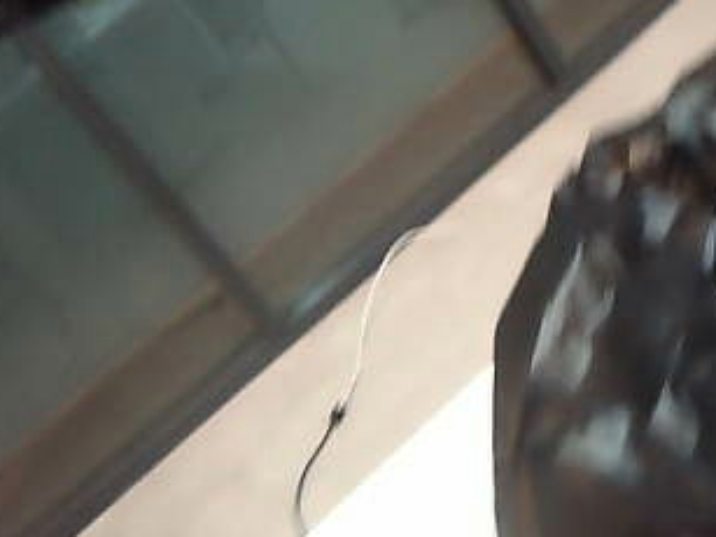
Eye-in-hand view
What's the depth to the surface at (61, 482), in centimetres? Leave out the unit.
278.0
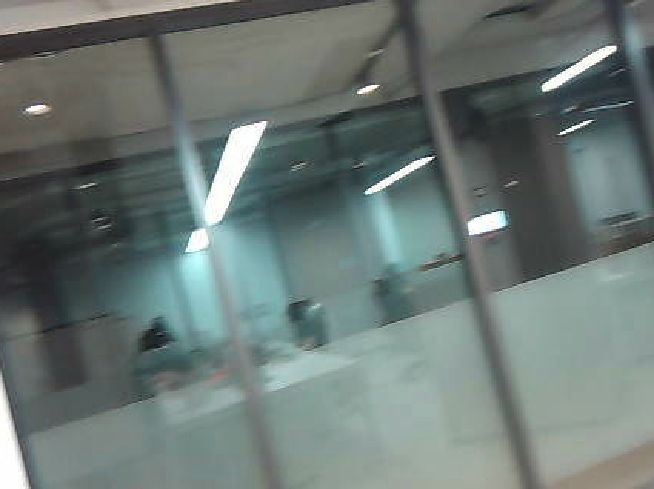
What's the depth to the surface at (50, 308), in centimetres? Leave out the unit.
288.8
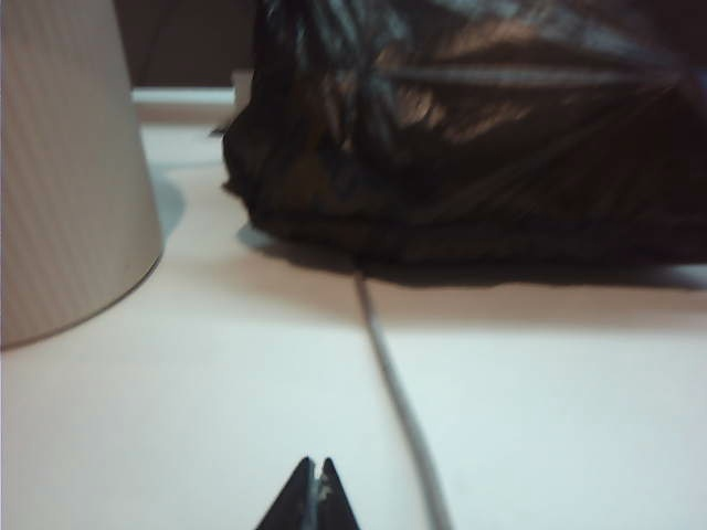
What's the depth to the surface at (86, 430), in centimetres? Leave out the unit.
26.6
